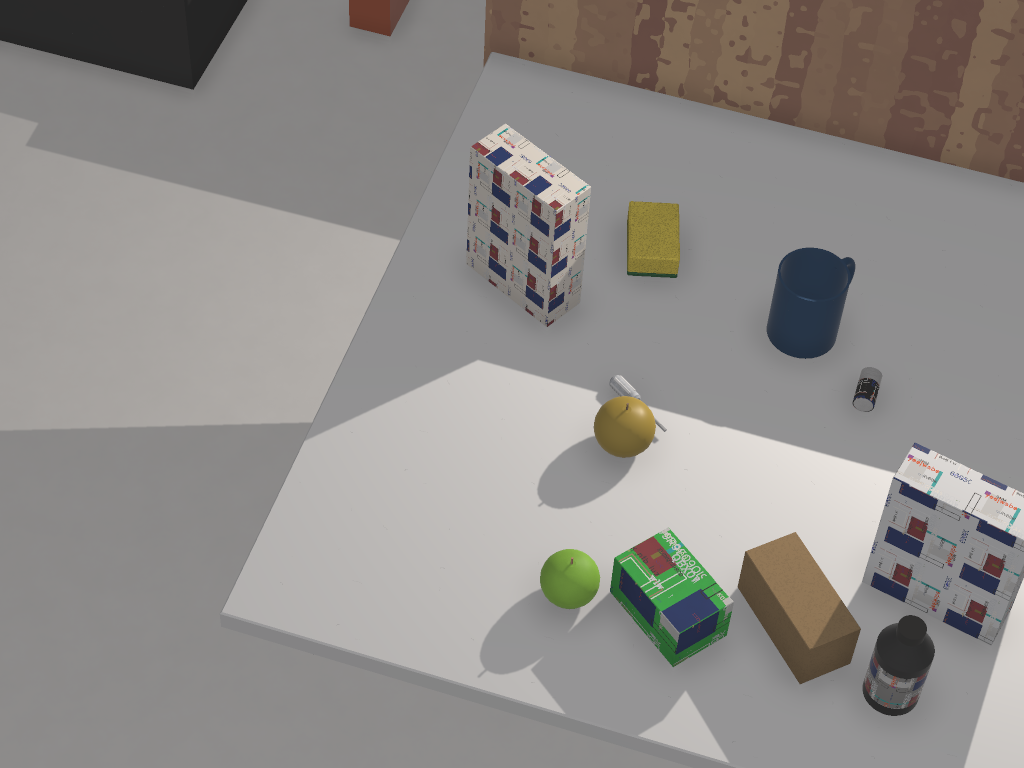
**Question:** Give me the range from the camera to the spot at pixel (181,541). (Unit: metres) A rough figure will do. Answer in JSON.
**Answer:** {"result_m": 3.4}

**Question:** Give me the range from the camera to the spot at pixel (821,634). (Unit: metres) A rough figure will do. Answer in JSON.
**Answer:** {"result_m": 2.3}

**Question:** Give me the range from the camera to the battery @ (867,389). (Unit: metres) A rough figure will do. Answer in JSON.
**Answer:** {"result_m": 2.5}

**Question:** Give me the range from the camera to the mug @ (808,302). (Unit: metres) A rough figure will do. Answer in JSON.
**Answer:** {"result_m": 2.5}

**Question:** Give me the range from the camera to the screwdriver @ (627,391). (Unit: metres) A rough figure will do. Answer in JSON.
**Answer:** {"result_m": 2.5}

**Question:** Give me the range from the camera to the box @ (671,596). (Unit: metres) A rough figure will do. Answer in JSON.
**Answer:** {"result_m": 2.3}

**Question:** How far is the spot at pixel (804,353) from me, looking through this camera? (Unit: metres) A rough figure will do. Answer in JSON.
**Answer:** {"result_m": 2.6}

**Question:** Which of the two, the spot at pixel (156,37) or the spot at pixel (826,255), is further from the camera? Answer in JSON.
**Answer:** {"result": "spot at pixel (156,37)"}

